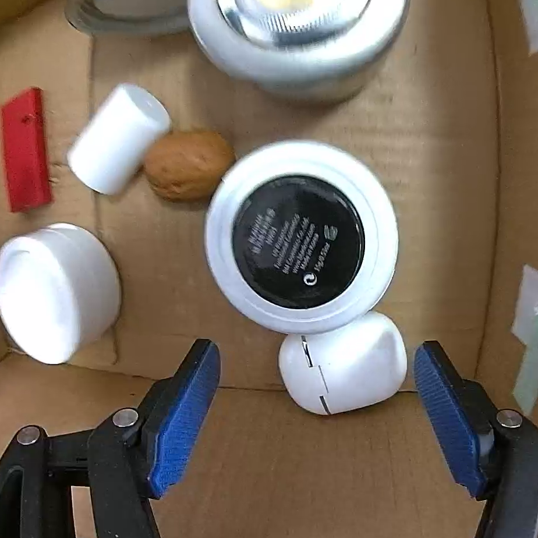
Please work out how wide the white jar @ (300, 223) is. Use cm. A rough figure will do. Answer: 7 cm wide.
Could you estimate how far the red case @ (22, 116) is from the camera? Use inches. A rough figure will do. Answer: The red case @ (22, 116) sits about 6 in away.
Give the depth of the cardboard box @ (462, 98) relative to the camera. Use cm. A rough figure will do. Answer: I'd estimate 14 cm.
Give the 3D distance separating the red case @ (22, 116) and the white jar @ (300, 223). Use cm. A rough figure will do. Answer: My estimate is 19 cm.
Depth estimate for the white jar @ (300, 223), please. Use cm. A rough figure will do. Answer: Roughly 13 cm from the viewpoint.
